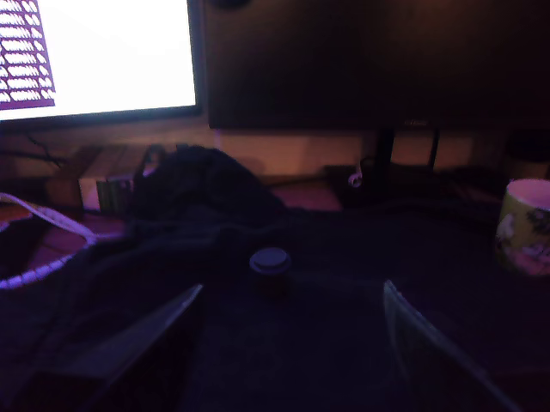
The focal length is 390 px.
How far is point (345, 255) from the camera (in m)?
0.408
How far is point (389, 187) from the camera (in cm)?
58.1
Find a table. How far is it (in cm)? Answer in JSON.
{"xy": [326, 344], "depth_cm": 30.0}
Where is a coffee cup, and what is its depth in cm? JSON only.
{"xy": [524, 227], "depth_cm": 37.4}
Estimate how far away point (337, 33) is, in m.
0.458
